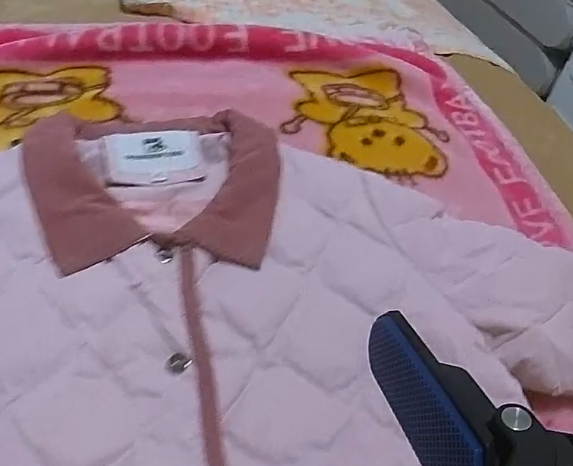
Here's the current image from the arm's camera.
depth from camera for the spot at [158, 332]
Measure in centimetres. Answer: Somewhere near 30.5 cm.
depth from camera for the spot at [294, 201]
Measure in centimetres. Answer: Somewhere near 41.2 cm.
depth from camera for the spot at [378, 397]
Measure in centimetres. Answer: Somewhere near 31.4 cm.
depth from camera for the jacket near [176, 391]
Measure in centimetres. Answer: Somewhere near 28.2 cm.
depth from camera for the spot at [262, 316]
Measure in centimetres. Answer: Somewhere near 33.7 cm.
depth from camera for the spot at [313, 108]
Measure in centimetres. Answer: Somewhere near 55.9 cm.
